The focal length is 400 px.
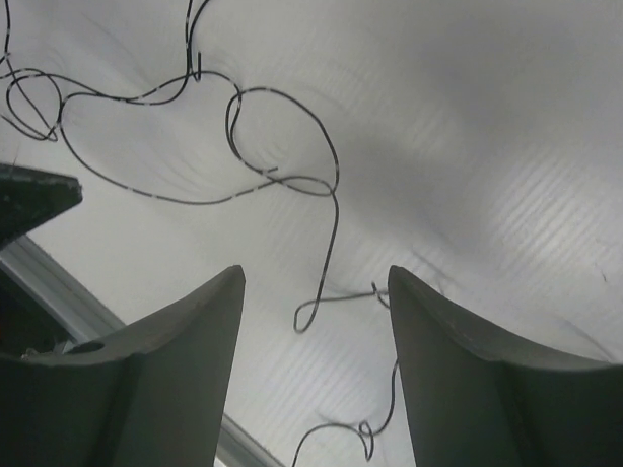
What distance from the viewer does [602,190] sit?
0.554ft

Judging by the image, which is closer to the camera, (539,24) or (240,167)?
(539,24)

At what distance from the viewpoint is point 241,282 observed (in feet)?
0.485

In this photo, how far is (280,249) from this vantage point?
231 mm

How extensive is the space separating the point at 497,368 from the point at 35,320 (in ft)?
1.157

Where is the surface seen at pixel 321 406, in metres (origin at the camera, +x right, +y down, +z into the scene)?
(0.007, 0.109, 0.249)

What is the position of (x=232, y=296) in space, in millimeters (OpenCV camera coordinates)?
(-25, 21, 130)

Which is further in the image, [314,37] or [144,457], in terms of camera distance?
[314,37]

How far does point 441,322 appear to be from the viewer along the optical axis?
9.3 cm

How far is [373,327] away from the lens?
0.223m

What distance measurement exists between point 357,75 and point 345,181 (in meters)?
0.052

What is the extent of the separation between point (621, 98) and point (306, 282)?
0.170m

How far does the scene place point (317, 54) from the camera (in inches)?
7.75

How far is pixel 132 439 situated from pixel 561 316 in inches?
7.62

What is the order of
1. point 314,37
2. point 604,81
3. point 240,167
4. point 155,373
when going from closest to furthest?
point 155,373, point 604,81, point 314,37, point 240,167

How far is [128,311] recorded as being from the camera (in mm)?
288

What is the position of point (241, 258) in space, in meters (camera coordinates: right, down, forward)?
(-0.042, 0.015, 0.242)

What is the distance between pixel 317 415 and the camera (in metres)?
0.252

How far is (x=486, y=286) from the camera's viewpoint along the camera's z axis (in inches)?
7.71

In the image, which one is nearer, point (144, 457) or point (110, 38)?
point (144, 457)

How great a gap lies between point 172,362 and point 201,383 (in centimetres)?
2.2

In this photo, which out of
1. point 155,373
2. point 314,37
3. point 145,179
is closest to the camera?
point 155,373

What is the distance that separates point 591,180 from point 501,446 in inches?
5.98
